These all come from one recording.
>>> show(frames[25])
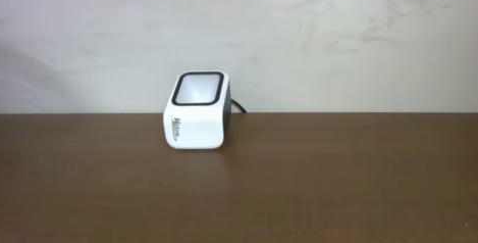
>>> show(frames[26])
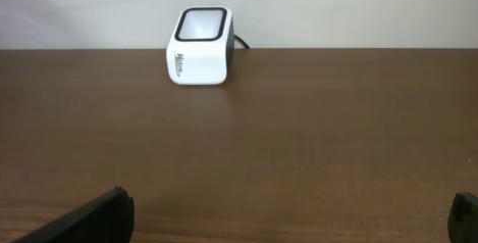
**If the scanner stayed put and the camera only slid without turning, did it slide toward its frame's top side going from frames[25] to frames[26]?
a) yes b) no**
b

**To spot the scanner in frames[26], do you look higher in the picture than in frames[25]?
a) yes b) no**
a

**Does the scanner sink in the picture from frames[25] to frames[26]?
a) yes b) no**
b

